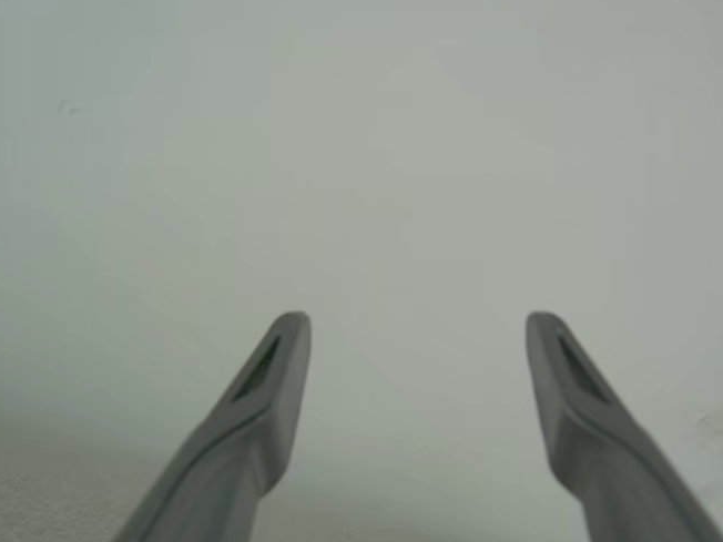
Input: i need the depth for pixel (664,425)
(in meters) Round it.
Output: about 0.56 m
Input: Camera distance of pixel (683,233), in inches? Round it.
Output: about 20 in
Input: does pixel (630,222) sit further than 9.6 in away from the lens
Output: yes
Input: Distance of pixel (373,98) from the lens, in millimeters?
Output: about 522 mm
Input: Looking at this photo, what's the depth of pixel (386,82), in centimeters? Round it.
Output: about 52 cm
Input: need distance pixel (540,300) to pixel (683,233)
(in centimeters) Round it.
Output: about 16 cm
